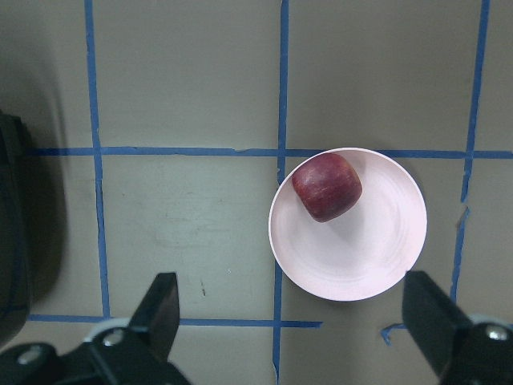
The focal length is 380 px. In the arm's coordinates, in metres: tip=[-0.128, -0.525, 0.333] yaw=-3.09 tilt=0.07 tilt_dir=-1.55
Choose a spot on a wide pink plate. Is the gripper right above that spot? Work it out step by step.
Wide pink plate: at (351, 257)
Spot straight below the gripper: (277, 188)
Gap right in the picture ≈ 0.097 m
Gap up in the picture ≈ -0.097 m
Picture right, in the arm's axes = (cos(yaw), sin(yaw)) = (cos(-3.09), sin(-3.09)) = (-0.999, -0.052)
Picture up, in the arm's axes = (-sin(yaw), cos(yaw)) = (0.052, -0.999)
Move = gap right * picture right + gap up * picture up = 0.097 * (-0.999, -0.052) + (-0.097) * (0.052, -0.999) = (-0.102, 0.092) m
Target = tip + move = (-0.128, -0.525) + (-0.102, 0.092) = (-0.230, -0.433) m
Distance to move = sqrt((-0.102)^2 + 0.092^2) = 0.137 m
Lined up (within 0.02 m)? 0.137 >= 0.02, so no
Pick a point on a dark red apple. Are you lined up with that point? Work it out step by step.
Dark red apple: at (326, 184)
Spot straight below the gripper: (277, 188)
Gap right in the picture ≈ 0.053 m
Gap up in the picture ≈ 0.009 m
Picture right, in the arm's axes = (cos(yaw), sin(yaw)) = (cos(-3.09), sin(-3.09)) = (-0.999, -0.052)
Picture up, in the arm's axes = (-sin(yaw), cos(yaw)) = (0.052, -0.999)
Move = gap right * picture right + gap up * picture up = 0.053 * (-0.999, -0.052) + 0.009 * (0.052, -0.999) = (-0.052, -0.012) m
Target = tip + move = (-0.128, -0.525) + (-0.052, -0.012) = (-0.180, -0.537) m
Distance to move = sqrt((-0.052)^2 + (-0.012)^2) = 0.053 m
Lined up (within 0.02 m)? 0.053 >= 0.02, so no
